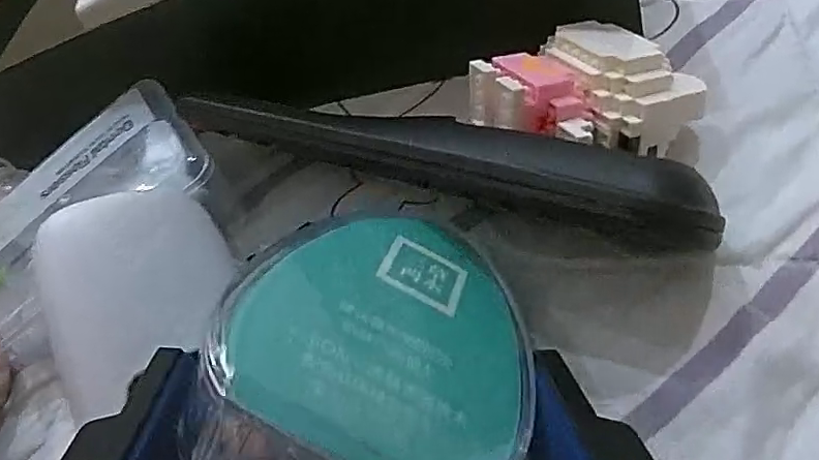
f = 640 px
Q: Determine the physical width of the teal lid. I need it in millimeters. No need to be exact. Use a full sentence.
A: The physical width of the teal lid comes out to 51 millimeters.
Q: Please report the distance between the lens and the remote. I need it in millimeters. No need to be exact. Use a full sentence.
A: From where the picture was taken, the remote is about 114 millimeters away.
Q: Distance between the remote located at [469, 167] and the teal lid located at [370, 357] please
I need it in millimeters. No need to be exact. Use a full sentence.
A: Taking depth into account, the remote and the teal lid are 40 millimeters apart.
